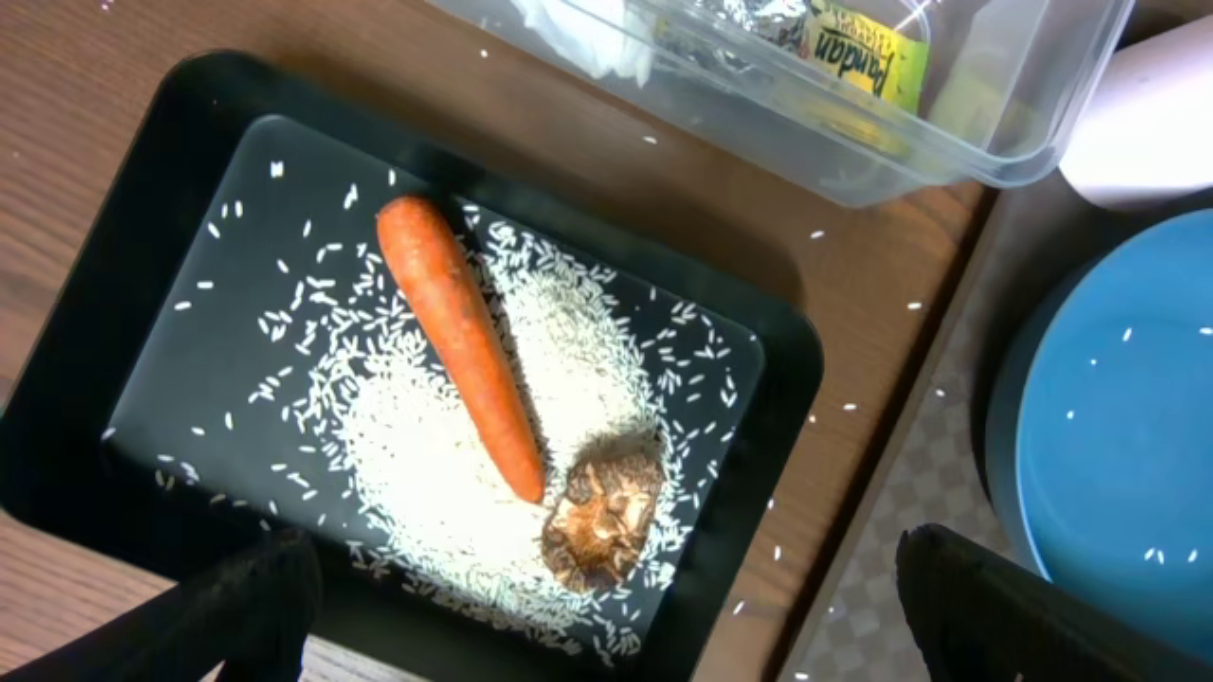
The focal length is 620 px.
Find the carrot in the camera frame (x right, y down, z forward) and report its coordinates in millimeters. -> (-75, -38, 240)
